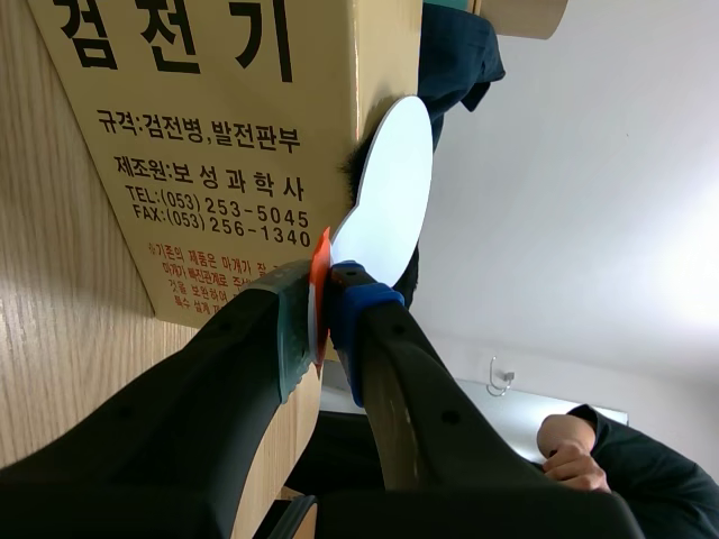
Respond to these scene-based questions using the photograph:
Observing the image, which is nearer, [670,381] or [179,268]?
[179,268]

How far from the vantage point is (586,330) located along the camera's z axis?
202.4 cm

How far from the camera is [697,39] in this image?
0.904 meters

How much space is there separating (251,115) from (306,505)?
526mm

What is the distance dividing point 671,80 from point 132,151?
1202 mm

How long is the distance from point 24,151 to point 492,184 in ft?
4.515

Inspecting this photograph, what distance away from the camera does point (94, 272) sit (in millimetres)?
172

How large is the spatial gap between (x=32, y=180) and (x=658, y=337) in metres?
2.306

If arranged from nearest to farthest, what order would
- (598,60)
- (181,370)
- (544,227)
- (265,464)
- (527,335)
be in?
(181,370), (265,464), (598,60), (544,227), (527,335)

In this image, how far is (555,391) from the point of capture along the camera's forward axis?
2.325m

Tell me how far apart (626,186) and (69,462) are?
1480 millimetres

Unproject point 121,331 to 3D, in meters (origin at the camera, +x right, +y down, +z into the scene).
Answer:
(-0.107, 0.029, 0.191)

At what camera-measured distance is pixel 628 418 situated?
2246 mm

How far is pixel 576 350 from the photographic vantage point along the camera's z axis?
222.4cm

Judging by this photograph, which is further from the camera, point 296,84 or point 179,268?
point 179,268

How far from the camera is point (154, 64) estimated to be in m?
0.128

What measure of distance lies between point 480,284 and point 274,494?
1.612 m

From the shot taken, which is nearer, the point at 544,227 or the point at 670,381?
the point at 544,227

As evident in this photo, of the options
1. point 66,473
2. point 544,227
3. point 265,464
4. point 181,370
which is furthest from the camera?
point 544,227

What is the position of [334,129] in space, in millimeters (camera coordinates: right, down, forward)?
(-9, -39, 126)

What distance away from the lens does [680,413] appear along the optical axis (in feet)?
7.278

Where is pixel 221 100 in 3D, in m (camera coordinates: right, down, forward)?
(-0.043, -0.049, 0.129)

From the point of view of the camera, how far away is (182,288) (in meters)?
0.188
